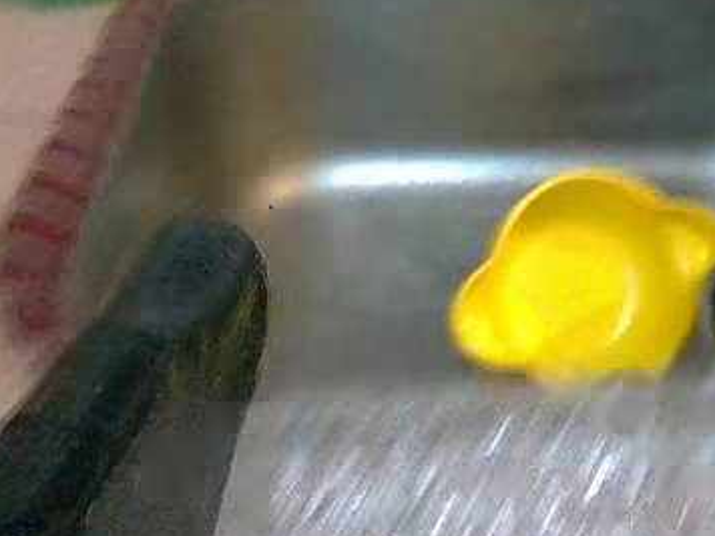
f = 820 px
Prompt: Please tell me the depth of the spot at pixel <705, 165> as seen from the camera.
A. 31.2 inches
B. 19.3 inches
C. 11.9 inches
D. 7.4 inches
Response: B.

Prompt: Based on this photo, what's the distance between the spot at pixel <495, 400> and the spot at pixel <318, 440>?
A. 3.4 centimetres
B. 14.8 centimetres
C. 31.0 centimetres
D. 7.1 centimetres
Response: A.

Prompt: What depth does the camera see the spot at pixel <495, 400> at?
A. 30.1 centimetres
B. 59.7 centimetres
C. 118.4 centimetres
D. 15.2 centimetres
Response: D.

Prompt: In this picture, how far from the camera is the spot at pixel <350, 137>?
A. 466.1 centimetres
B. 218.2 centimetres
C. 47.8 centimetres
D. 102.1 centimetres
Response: C.

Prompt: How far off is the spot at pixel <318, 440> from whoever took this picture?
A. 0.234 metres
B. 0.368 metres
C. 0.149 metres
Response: C.

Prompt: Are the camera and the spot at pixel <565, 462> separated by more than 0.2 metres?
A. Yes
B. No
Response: B.

